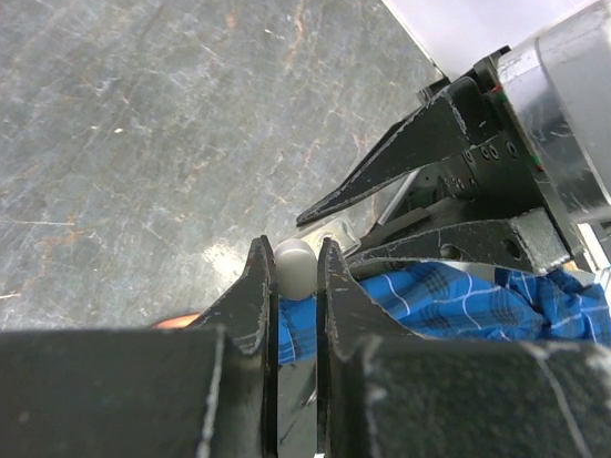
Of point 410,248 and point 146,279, point 146,279 is lower.
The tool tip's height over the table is 42.4 centimeters.
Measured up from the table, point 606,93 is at 51.6 centimeters.
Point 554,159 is 50.3 centimeters above the table.
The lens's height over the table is 55.8 centimeters.
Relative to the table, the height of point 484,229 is 45.0 centimeters.
